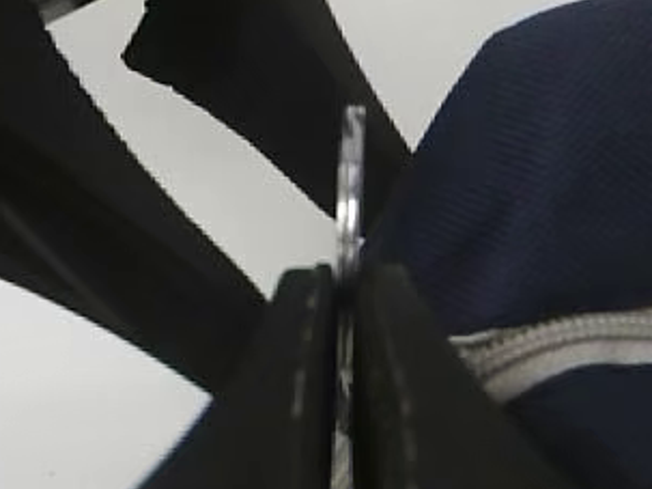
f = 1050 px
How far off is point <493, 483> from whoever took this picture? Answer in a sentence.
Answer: Its depth is about 78 mm.
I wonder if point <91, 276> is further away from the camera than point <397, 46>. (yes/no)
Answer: no
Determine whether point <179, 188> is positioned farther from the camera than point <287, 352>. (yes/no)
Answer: yes
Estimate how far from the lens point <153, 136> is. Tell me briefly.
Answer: Estimated at 496 mm.
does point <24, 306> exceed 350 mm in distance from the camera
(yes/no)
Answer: yes
